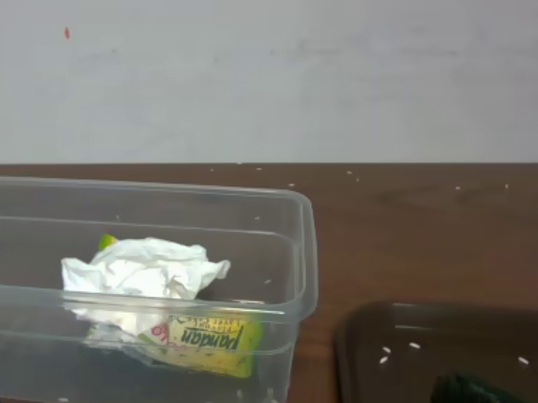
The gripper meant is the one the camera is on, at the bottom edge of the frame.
Along the camera's viewing axis, the paper at (139, 275) is 12.6in out.
The range from the camera to the wrapper at (207, 338) is 9.2in.
Seen from the wrist camera, the paper at (139, 275) is offset from the fingertips by 2.1in left.
The TCP must translate sideways to align with the wrapper at (207, 338), by 0.2in left.
